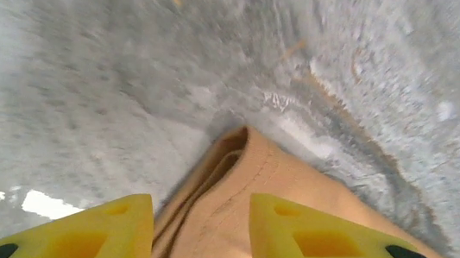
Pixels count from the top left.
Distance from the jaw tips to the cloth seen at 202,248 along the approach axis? Around 2.7 cm to go.
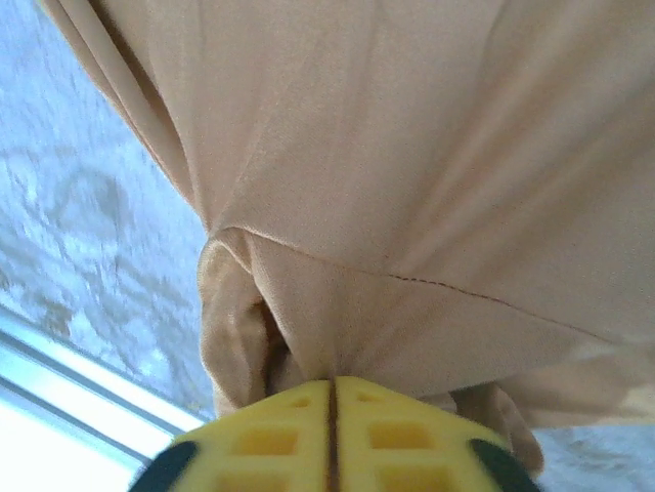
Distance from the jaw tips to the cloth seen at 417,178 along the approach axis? Around 4.5 cm to go.
